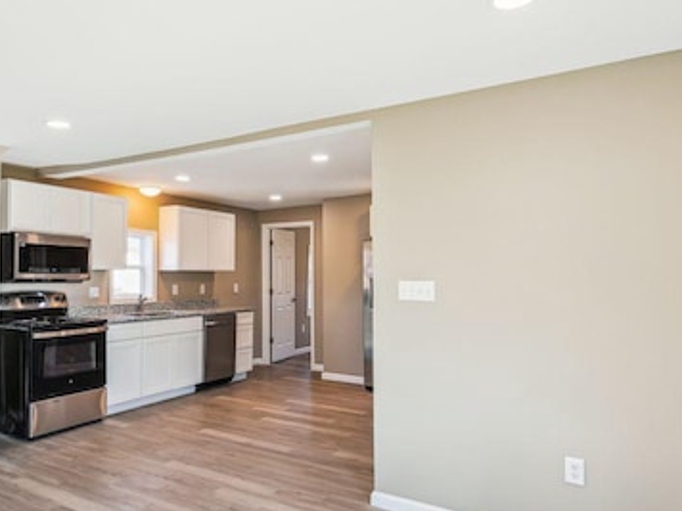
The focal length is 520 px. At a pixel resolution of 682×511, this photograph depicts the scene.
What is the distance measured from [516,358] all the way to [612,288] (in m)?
0.53

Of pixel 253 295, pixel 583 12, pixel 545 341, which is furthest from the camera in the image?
pixel 253 295

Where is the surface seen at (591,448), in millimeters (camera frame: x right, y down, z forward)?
(1136, 913, 2554)

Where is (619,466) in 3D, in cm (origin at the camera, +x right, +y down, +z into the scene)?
(123, 97, 250)

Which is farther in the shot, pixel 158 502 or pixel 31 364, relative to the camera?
pixel 31 364

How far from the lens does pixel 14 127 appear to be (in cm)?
322

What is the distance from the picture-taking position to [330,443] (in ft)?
13.4

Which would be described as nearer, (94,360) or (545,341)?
(545,341)

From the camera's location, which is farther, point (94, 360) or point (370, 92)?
point (94, 360)

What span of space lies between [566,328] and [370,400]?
10.7 feet

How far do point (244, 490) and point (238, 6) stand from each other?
2.63 metres

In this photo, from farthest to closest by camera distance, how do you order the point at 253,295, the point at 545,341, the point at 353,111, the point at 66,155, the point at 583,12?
the point at 253,295 → the point at 66,155 → the point at 353,111 → the point at 545,341 → the point at 583,12

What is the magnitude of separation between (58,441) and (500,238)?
3565 mm

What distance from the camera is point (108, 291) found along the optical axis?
5.37 m

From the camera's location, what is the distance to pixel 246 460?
3.59 meters

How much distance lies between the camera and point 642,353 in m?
2.50

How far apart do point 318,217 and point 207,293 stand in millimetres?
1923

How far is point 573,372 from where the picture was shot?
2.62 m

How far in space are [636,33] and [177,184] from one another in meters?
4.35

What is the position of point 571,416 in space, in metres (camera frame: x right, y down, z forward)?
(1.07, 0.78, 2.61)

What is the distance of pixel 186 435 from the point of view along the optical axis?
409 cm

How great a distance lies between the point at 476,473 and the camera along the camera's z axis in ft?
9.08

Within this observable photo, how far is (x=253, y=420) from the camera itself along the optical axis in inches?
182
